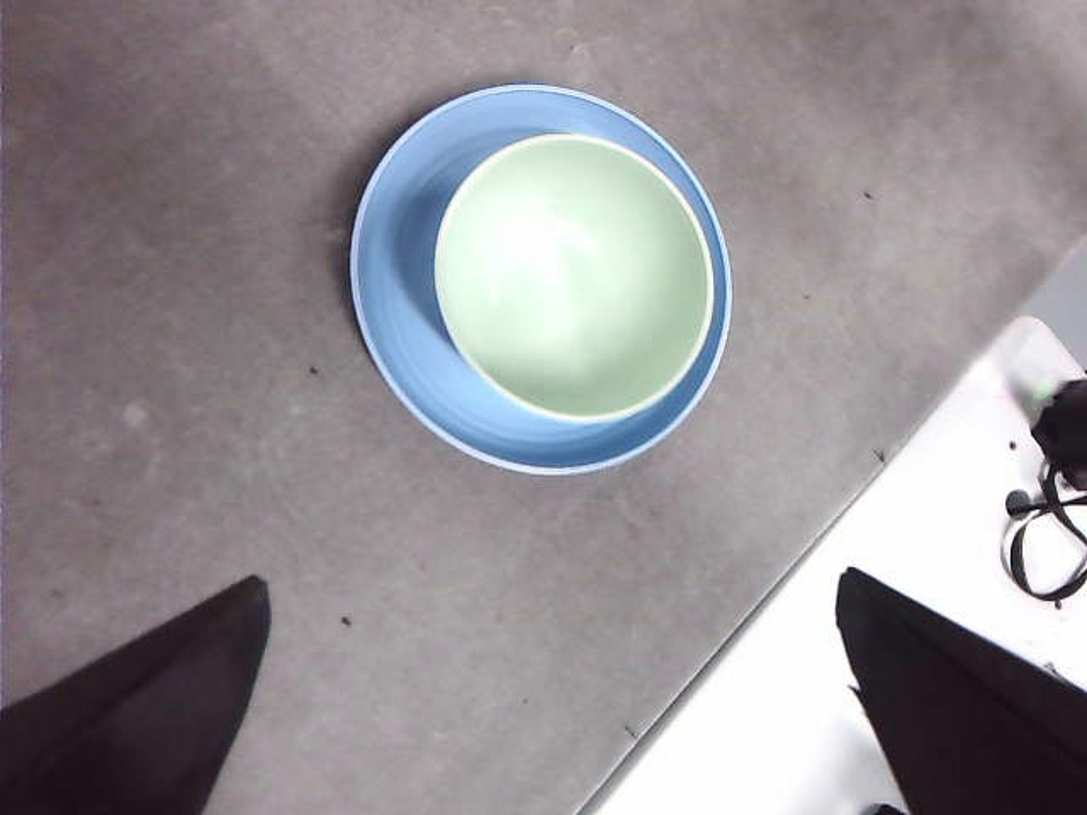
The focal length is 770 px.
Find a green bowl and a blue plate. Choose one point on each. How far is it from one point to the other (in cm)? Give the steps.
Green bowl: at (574, 270), depth ≈ 41.6 cm
Blue plate: at (428, 162), depth ≈ 39.3 cm
Difference in the image plane ≈ 9.0 cm
Depth difference = 41.6 - 39.3 = 2.3 cm
Total distance = sqrt(difference in the image plane^2 + depth difference^2) = sqrt(9.0^2 + 2.3^2) = 9.3 cm
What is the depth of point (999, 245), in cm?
51.1
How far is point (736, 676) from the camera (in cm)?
42.8
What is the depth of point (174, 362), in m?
0.36
